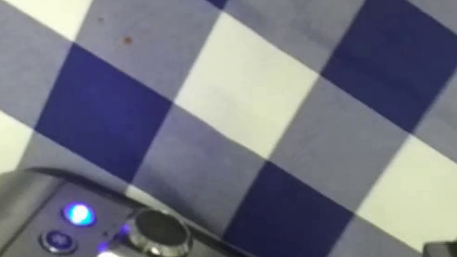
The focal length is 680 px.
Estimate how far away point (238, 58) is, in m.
0.261
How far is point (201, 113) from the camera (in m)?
0.270
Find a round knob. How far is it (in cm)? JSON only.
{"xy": [160, 234], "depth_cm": 23.5}
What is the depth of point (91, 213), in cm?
24.6
